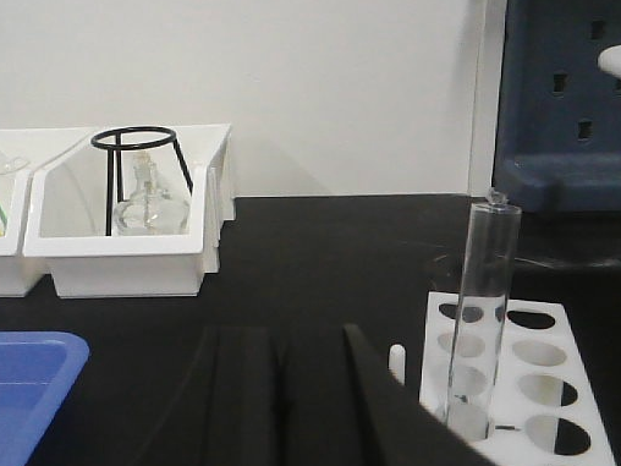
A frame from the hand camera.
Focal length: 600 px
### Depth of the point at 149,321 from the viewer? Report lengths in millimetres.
It's 501 millimetres away.

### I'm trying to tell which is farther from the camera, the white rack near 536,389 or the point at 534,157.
I think the point at 534,157.

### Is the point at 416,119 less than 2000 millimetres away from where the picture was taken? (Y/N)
Y

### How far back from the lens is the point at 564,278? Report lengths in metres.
The camera is 0.567 metres from the point at 564,278.

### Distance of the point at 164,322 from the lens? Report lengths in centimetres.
49.9 centimetres from the camera.

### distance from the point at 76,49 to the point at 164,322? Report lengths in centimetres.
roughly 40.5 centimetres

